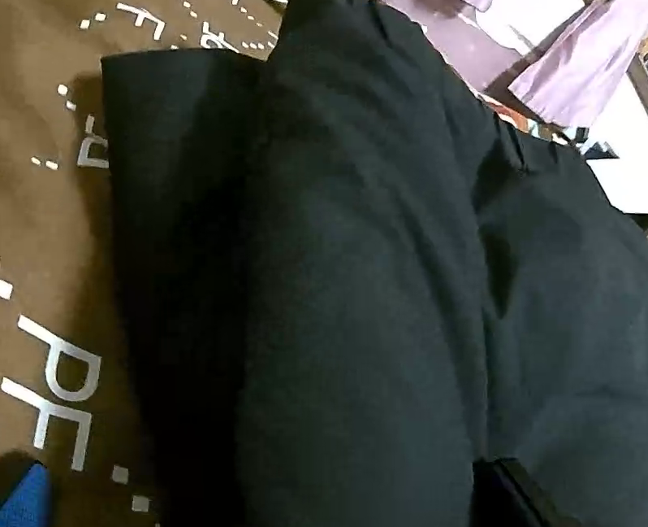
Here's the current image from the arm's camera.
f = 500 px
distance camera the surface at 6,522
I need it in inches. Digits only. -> 2.7
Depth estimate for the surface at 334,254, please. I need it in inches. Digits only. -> 4.1
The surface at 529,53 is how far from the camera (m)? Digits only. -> 1.277
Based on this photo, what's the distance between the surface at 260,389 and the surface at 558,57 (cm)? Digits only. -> 147.7
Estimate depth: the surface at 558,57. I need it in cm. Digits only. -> 123.5
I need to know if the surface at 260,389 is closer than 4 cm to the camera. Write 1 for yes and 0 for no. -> 0
